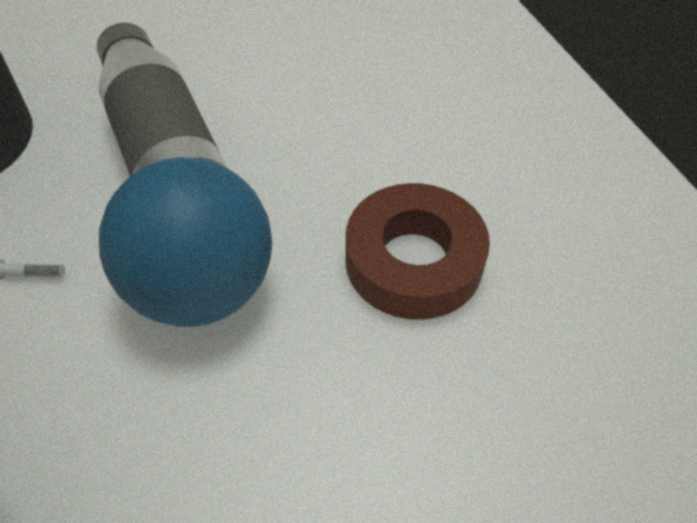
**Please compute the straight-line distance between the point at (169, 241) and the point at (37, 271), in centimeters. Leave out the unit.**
9.9

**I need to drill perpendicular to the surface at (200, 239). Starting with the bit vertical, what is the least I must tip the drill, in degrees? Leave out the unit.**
38

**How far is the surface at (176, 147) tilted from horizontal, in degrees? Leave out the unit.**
4

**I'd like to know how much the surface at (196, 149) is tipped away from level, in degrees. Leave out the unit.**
26

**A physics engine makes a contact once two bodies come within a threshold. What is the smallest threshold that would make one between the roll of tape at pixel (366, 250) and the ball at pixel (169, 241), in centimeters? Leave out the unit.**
3.4

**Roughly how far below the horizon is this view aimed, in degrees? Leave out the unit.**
54

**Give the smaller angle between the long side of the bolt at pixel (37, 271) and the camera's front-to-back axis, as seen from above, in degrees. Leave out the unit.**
89

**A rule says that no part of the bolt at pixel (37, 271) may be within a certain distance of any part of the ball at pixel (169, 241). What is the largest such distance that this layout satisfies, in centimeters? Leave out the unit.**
3.5

